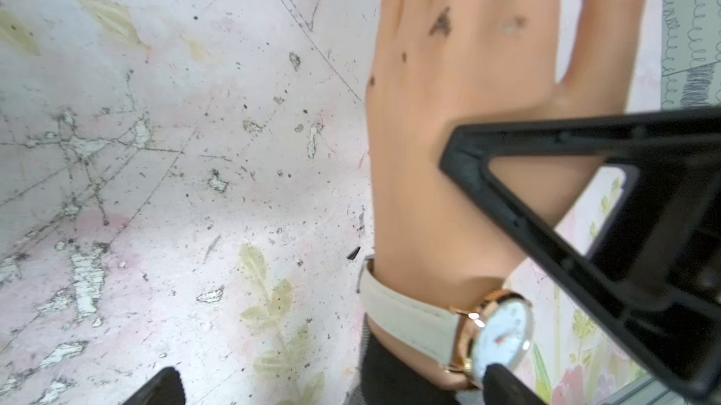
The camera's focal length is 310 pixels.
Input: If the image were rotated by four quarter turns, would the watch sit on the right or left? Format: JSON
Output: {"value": "right"}
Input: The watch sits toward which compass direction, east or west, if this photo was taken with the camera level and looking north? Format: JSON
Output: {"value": "east"}
